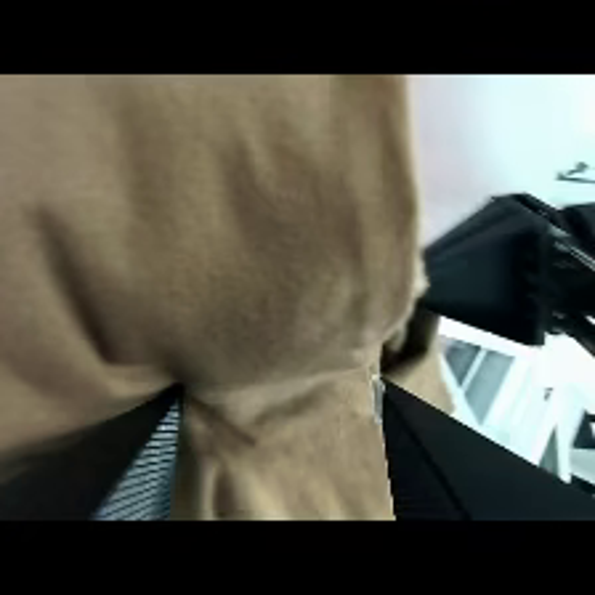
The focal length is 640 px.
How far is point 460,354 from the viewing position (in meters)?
0.499

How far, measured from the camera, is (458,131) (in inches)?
15.28

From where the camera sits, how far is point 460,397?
0.504 m

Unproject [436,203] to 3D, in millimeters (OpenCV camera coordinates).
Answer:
(96, -63, 386)

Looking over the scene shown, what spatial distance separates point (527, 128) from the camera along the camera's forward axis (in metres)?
0.488

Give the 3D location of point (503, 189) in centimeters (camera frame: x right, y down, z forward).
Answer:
(17.3, -9.1, 48.9)

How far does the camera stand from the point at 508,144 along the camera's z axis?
466 mm

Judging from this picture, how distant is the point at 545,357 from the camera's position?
61.9 cm

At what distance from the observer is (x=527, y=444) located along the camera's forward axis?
587mm

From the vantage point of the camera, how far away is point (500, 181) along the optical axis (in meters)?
0.477

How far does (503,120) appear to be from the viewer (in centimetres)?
44.3

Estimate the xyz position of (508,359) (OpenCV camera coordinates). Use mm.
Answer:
(198, 45, 545)

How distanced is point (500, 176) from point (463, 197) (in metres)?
0.074

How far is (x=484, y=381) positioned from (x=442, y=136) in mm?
231

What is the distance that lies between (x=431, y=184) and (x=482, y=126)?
77mm
